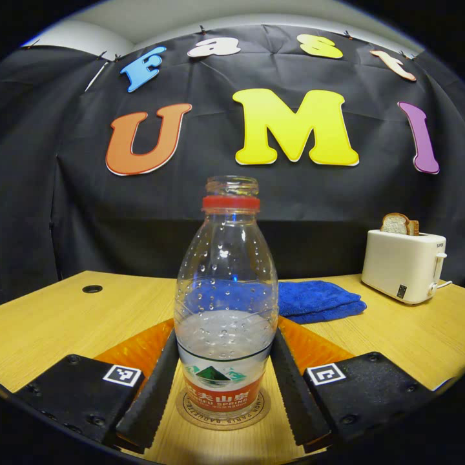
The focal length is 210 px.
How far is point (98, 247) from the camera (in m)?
0.577
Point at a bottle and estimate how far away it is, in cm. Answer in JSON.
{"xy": [227, 278], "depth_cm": 9.3}
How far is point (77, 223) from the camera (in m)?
0.576
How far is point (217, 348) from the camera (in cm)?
8.9
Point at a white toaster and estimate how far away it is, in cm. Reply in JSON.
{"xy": [391, 268], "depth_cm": 34.4}
